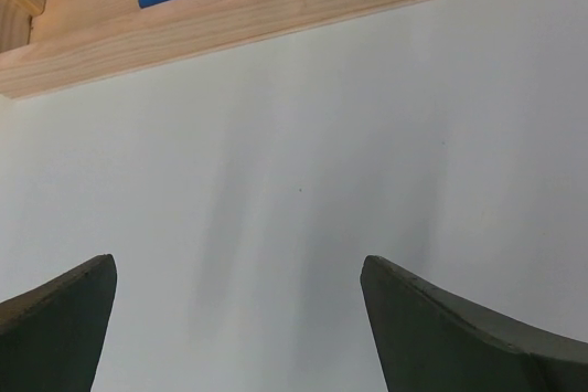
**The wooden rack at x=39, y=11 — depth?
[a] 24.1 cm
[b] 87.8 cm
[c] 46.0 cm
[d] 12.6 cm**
c

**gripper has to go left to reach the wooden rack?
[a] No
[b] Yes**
b

